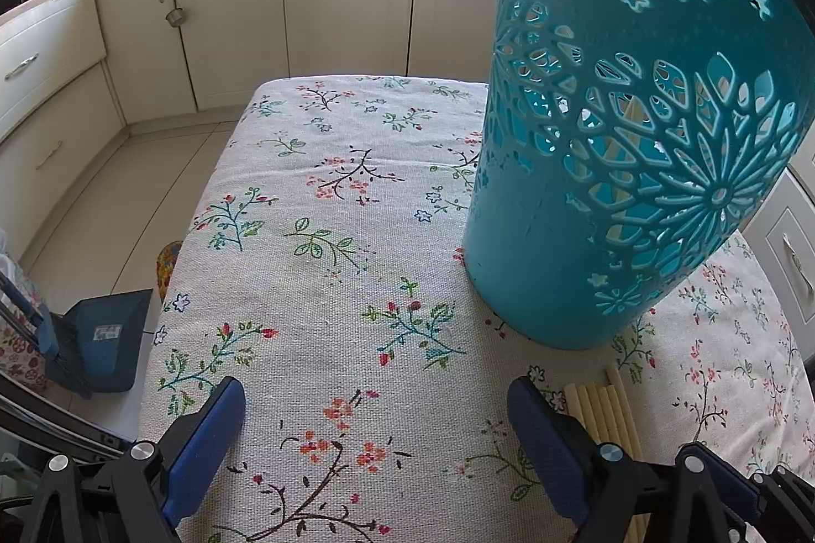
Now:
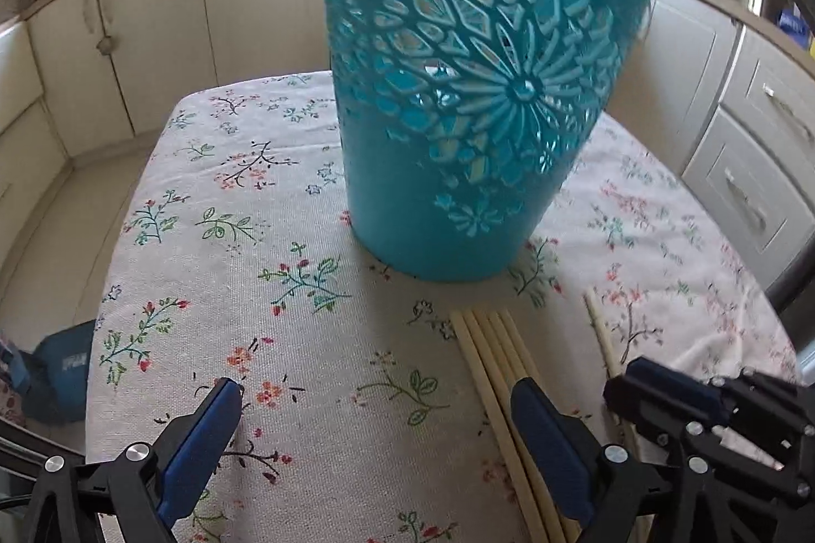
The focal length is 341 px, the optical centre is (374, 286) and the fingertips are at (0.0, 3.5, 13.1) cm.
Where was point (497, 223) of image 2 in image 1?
[632, 306]
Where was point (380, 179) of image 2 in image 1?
[533, 238]
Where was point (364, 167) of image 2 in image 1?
[514, 219]
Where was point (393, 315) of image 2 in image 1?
[506, 379]
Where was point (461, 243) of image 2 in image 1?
[591, 317]
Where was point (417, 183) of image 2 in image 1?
[578, 255]
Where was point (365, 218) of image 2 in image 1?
[492, 268]
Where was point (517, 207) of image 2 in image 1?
[655, 293]
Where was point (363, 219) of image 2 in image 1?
[489, 269]
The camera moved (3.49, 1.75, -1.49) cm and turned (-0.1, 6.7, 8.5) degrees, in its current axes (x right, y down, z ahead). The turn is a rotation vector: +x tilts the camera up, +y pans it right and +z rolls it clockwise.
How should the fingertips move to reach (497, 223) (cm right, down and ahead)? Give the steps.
Match in image 1: (632, 306)
Lens distortion: too large to triangulate
Depth by eye ~ 12.2 cm
Right of the camera ~ 4.7 cm
Down from the camera ~ -2.4 cm
From the fingertips = (right, down, depth) - fingertips = (4.7, -2.4, 12.2) - (0.0, 3.5, 13.1) = (4.7, -5.9, -0.9) cm
Is that point where the fingertips would close? no
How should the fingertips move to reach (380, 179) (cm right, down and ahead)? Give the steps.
Match in image 1: (533, 238)
Lens distortion: too large to triangulate
Depth by eye ~ 12.1 cm
Right of the camera = (x - centre x) * depth / focal length = (380 - 374) * 12.1 / 341 = 0.2 cm
Down from the camera = (y - centre y) * depth / focal length = (179 - 286) * 12.1 / 341 = -3.8 cm
From the fingertips = (right, down, depth) - fingertips = (0.2, -3.8, 12.1) - (0.0, 3.5, 13.1) = (0.2, -7.3, -1.0) cm
Is that point where the fingertips would close? no
